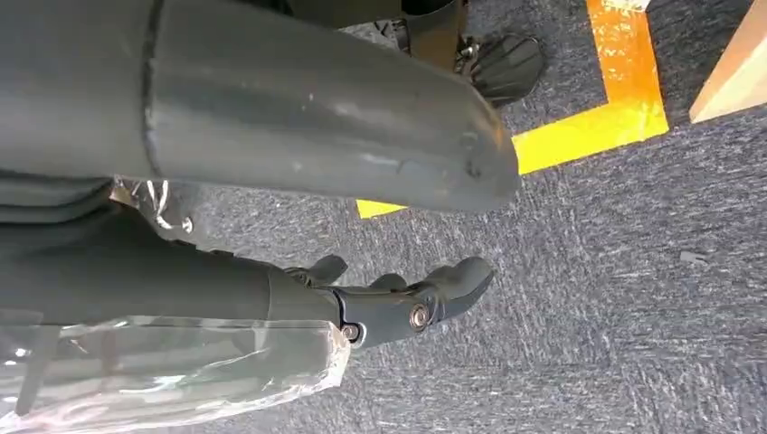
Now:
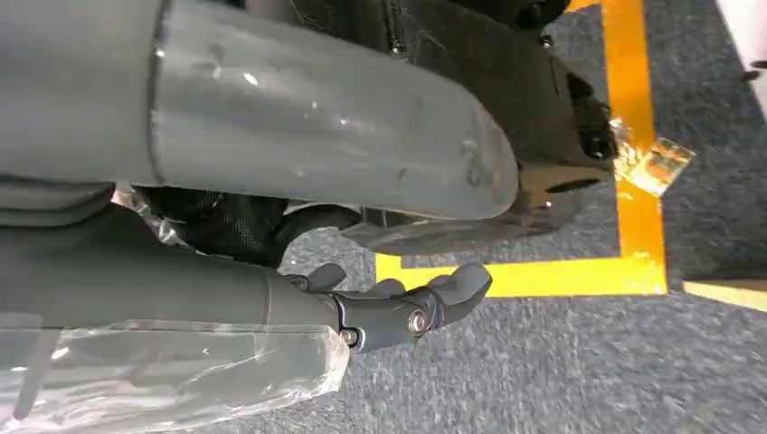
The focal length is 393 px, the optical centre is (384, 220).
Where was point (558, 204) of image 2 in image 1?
[523, 62]
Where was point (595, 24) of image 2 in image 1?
out of view
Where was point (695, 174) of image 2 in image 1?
out of view
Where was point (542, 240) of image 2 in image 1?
[513, 109]
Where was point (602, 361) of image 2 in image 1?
[605, 231]
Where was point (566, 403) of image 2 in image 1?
[572, 286]
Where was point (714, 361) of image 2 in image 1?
[739, 199]
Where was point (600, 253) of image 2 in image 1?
[583, 106]
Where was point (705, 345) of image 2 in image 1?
[726, 183]
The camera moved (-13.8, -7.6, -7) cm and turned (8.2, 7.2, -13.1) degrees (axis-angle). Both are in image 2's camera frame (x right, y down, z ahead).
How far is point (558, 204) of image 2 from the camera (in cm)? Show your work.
Match in image 1: (523, 62)
Lens distortion: small
Corrected for the turn = (523, 62) rotated by (-8.2, -7.2, 13.1) degrees = (489, 155)
Parallax in x = 489 − 558 = -69 px
Pixels from centre = 489 − 384 = 105 px
Depth = (focal length × move right − pixels from centre × move ahead) / parallax = (393 × (-13.8) − 105 × (-7)) / (-69) = (-5423.4 − (-735)) / (-69) = -4688.4 / (-69) = 67.9 cm
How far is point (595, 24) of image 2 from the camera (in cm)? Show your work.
Match in image 1: out of view, so can't triangulate
Estimated depth ≈ 69.7 cm
